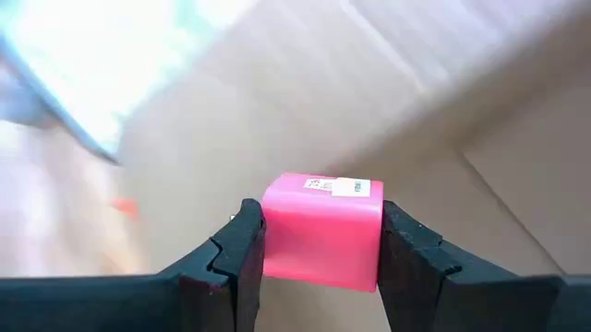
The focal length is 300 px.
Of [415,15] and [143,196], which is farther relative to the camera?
[143,196]

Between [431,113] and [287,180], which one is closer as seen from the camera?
[287,180]

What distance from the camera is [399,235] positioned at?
7.7 cm

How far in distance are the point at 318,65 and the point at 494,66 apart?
148 millimetres

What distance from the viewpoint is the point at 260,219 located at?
0.086m

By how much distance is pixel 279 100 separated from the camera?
1.002 ft

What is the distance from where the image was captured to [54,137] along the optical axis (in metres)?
0.422

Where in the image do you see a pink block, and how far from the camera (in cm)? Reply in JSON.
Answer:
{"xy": [322, 230], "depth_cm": 9.9}

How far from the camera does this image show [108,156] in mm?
393

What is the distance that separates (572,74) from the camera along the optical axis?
0.214 meters

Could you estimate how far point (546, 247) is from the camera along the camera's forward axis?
0.205 metres

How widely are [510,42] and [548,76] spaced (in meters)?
0.037

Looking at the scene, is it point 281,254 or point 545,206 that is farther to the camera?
point 545,206

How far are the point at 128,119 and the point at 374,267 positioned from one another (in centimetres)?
38.9

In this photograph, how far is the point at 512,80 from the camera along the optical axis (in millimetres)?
227

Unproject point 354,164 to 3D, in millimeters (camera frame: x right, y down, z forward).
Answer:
(55, -2, 266)

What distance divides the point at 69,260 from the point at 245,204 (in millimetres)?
425

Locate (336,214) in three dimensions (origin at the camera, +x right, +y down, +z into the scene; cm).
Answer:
(1.4, 1.5, 9.6)
